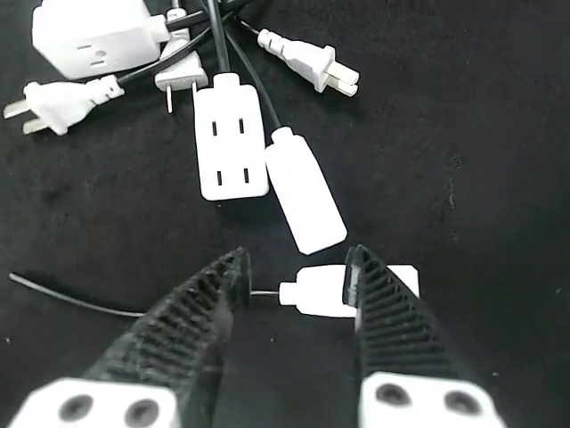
Please estimate how far the spot at pixel x=337, y=102 lies from the outlet block at x=230, y=148. -> 59 millimeters
The spot at pixel x=26, y=363 from the spot at pixel x=101, y=104, distance? -> 127 millimeters
Camera distance of the outlet block at x=230, y=148? -> 175 millimeters
Depth to the spot at pixel x=337, y=102, please. -> 197 millimeters
How far back from the lens is the spot at pixel x=28, y=206? -> 195 millimeters
Find the depth of the spot at pixel x=227, y=377. -> 185 millimeters
Need depth of the spot at pixel x=497, y=69 from the camera. -> 197 millimeters
Quick one: depth of the spot at pixel x=26, y=363? -> 188 millimeters
